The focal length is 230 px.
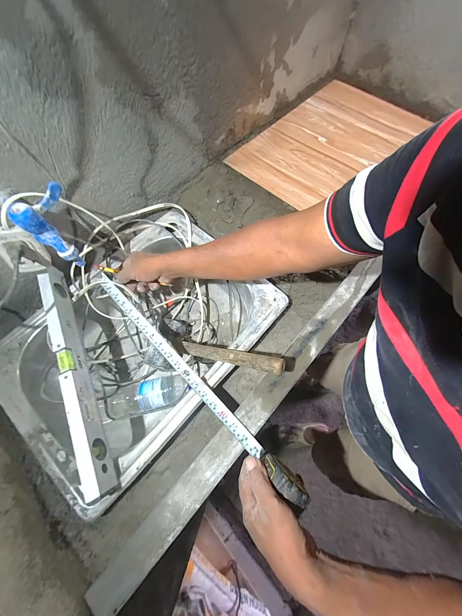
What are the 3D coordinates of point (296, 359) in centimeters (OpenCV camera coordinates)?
(13.1, 10.2, 43.2)

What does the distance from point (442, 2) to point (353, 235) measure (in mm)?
942

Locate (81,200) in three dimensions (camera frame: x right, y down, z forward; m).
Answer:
(-0.312, -0.228, 0.504)

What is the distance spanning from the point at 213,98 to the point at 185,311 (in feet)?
1.765

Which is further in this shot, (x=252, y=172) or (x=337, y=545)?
(x=337, y=545)

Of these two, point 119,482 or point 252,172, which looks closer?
point 119,482

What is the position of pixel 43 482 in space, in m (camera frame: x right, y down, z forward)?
(-0.334, 0.317, 0.425)

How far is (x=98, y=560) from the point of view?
0.385 m

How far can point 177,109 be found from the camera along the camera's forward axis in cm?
51.8

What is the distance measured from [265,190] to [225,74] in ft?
0.881

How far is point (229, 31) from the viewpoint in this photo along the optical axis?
1.619 feet

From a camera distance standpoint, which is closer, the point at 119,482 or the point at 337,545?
the point at 119,482

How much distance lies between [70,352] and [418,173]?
563mm

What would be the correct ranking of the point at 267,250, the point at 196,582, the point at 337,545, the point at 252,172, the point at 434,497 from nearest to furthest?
the point at 434,497, the point at 267,250, the point at 252,172, the point at 196,582, the point at 337,545

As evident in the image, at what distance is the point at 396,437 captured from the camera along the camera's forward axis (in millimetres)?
278

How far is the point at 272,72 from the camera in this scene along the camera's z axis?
25.23 inches

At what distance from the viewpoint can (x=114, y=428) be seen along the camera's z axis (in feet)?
1.779

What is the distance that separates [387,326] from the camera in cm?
25.4

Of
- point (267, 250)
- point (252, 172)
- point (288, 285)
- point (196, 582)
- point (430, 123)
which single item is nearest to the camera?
point (267, 250)

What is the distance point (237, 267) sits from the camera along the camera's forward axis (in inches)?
15.96

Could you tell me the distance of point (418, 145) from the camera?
0.198 metres

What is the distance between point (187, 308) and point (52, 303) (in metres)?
0.288

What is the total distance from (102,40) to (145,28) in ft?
0.260
